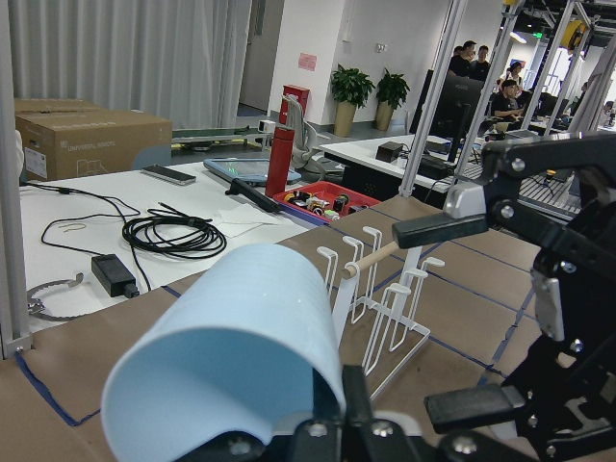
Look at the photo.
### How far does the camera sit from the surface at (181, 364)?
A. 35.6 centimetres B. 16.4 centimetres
B

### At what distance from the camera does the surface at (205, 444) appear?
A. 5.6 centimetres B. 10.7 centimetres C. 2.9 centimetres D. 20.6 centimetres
B

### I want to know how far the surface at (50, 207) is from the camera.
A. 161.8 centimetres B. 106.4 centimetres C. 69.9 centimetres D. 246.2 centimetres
B

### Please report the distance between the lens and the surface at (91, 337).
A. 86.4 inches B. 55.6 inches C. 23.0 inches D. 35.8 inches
C

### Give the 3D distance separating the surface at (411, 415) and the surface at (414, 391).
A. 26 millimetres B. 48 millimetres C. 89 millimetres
B

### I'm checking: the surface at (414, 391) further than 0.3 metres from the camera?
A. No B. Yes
B

